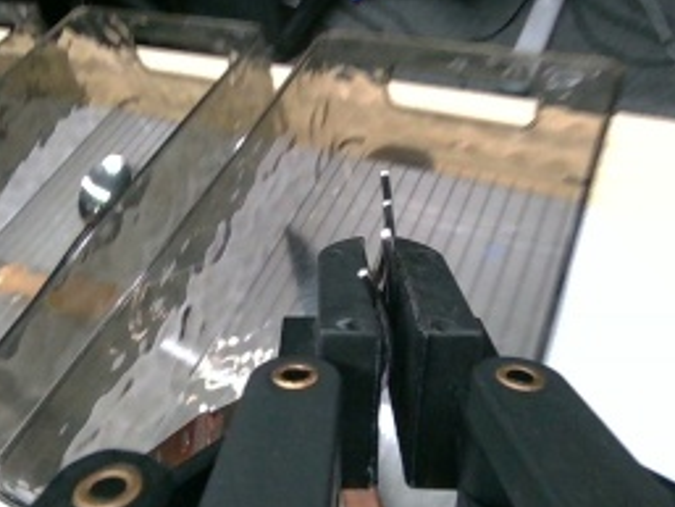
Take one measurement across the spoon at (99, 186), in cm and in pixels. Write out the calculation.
Actual size ≈ 4.2 cm
Endpoints: (79, 208), (125, 161)
Size in the image = sqrt((125 - 79)^2 + (208 - 161)^2) = 66 px
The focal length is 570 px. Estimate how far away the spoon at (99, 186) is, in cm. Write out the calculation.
Depth = focal length * actual size / size in the image = 570 * 4.2 / 66 = 36.3 cm
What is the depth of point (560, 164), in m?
0.304
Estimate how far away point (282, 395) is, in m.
0.065
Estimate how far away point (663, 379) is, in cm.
23.8
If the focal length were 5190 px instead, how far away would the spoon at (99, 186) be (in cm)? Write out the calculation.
Depth = focal length * actual size / size in the image = 5190 * 4.2 / 66 = 330.3 cm
